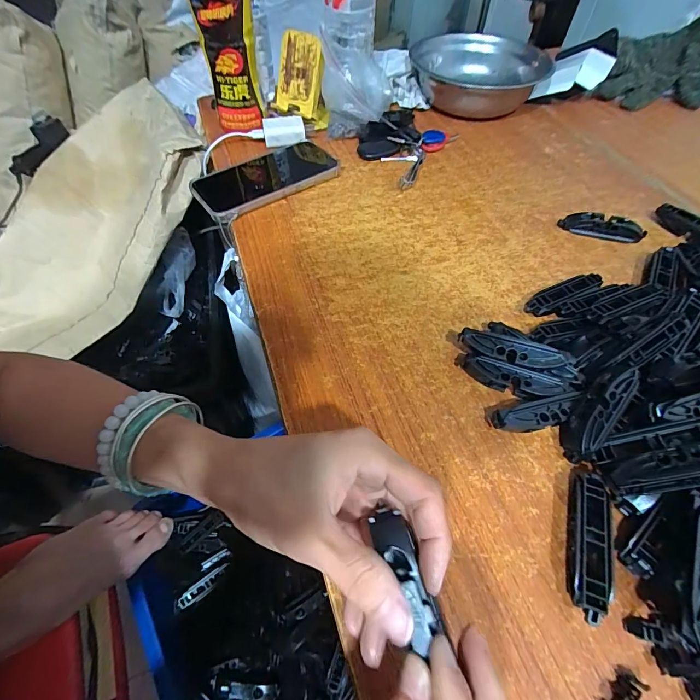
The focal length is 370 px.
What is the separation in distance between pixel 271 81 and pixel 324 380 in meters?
0.509

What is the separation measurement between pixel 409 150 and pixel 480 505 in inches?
17.03

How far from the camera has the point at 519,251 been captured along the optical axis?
1.226ft

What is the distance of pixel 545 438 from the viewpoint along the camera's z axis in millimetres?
263

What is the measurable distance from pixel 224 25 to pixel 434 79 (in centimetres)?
27.3

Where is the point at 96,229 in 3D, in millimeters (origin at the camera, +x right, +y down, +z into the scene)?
(-460, -219, 666)

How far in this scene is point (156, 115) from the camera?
2.091 feet

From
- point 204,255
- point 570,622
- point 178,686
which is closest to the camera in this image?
point 570,622

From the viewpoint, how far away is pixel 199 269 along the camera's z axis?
0.851m

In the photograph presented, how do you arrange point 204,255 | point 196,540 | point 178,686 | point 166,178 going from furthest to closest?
point 204,255, point 166,178, point 196,540, point 178,686

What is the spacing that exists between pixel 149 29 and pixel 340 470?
1.432 meters

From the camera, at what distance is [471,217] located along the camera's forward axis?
408 mm

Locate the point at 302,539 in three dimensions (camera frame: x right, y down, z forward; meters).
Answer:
(-0.019, 0.076, 0.146)

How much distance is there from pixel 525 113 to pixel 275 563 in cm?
75.3

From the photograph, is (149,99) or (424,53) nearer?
(424,53)

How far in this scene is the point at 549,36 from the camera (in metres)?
0.676

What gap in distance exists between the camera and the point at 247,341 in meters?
0.717

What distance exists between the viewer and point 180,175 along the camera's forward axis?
0.636 m

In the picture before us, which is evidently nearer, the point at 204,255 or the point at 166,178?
the point at 166,178

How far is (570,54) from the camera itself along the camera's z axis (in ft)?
1.875

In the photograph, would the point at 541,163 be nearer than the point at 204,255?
Yes

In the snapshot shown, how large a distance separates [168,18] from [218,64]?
91.7 cm

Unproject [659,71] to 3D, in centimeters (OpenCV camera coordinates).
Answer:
(47.0, -42.2, 55.7)
